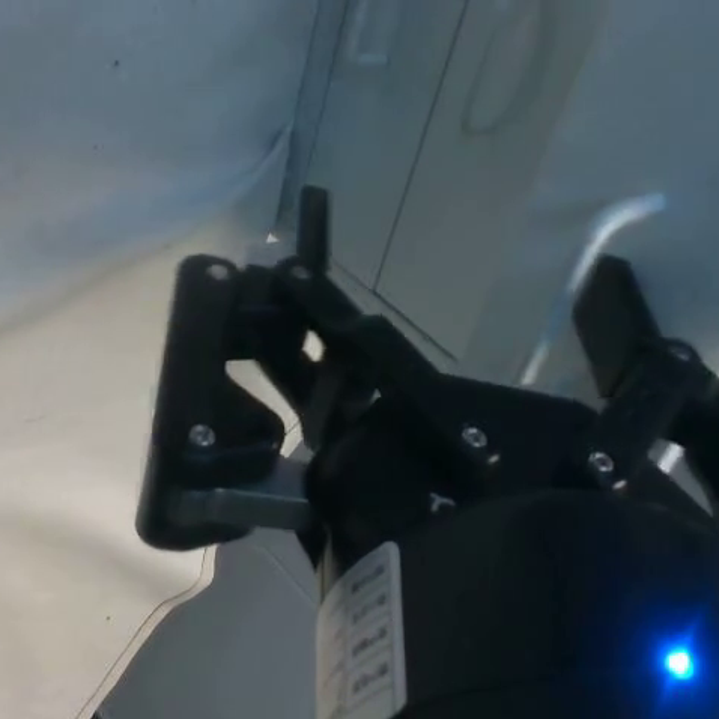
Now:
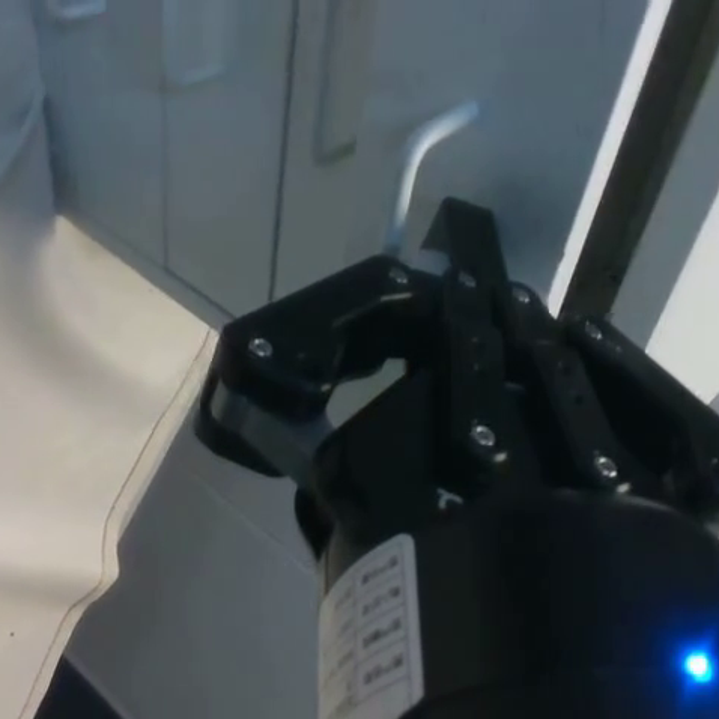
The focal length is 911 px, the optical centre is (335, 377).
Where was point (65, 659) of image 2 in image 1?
hidden
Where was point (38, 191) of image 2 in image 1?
[267, 207]
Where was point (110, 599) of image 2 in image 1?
hidden
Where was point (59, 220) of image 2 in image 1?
[272, 236]
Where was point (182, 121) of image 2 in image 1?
[439, 163]
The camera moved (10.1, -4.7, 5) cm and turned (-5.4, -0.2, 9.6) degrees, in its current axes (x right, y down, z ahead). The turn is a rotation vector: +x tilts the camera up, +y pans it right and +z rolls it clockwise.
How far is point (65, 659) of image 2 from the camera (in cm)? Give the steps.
Match in image 1: hidden, so can't triangulate
Depth by eye ≈ 161.7 cm
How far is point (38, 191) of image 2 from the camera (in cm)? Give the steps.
Match in image 1: (267, 207)
Lens distortion: small
Corrected for the turn = (267, 207) rotated by (5.4, 0.2, -9.6) degrees = (233, 131)
Parallax in x = 233 - 38 = 195 px
Pixels from centre = 233 - 335 = -102 px
Depth = (focal length · move right - pixels from centre · move ahead) / parallax = (911 · 10.1 - (-102) · 5) / 195 = (9201.1 - (-510)) / 195 = 9711.1 / 195 = 49.8 cm
